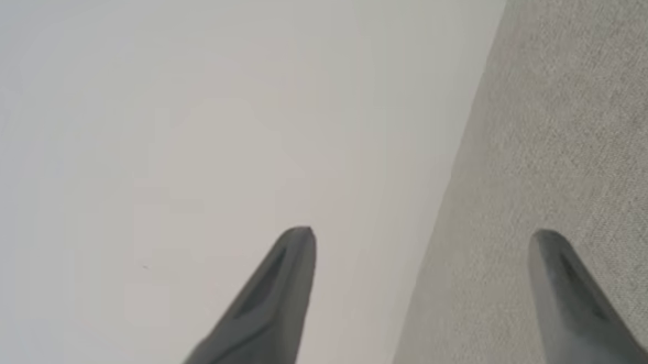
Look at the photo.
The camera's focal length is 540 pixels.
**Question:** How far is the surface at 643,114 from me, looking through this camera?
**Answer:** 17.8 centimetres

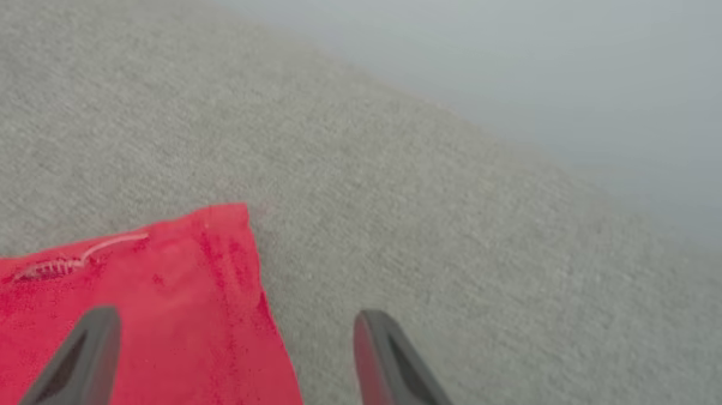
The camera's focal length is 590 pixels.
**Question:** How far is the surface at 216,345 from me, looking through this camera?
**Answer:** 18.3 centimetres

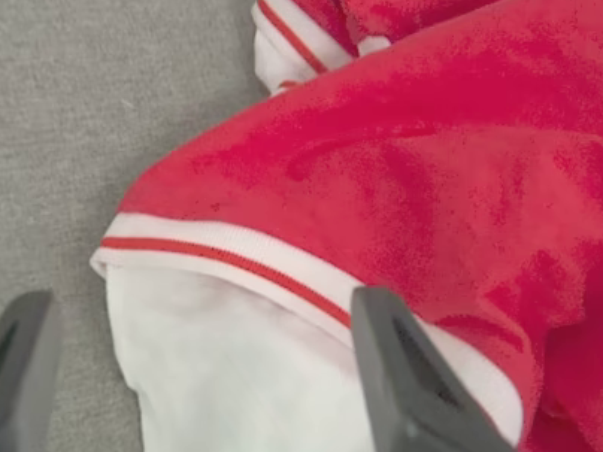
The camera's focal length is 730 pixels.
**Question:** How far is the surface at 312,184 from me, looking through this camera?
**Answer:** 21.4 centimetres

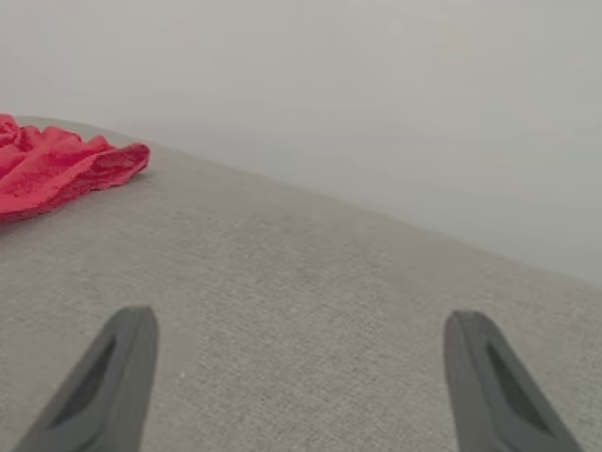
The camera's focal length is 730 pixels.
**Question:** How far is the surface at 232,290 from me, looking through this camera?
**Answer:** 36.4 centimetres

